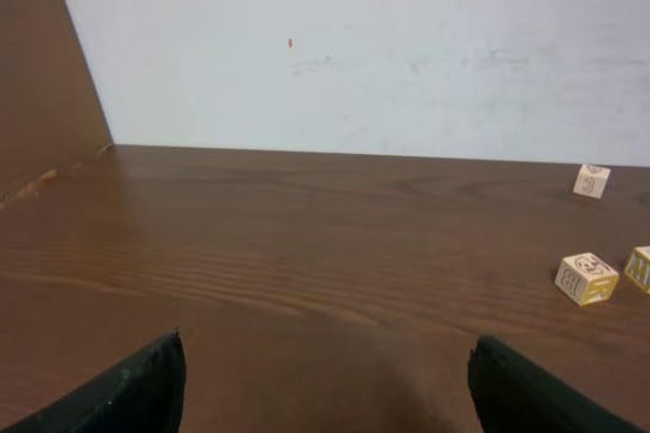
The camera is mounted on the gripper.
If someone dragged the white cube located at 594,175 to the white block located at 585,280, would that drag bring the object closer to the camera or farther from it?
closer

Is the white block located at 585,280 narrow enough to fit between the fingers when they open to 0.02 meters?
no

Does the white cube located at 594,175 need to move down or up in the image so that it reaches the white block located at 585,280?
down

Which lateral direction should the white cube located at 594,175 be displaced in so that it is horizontally centred in the frame, the camera remaining stationary?
left

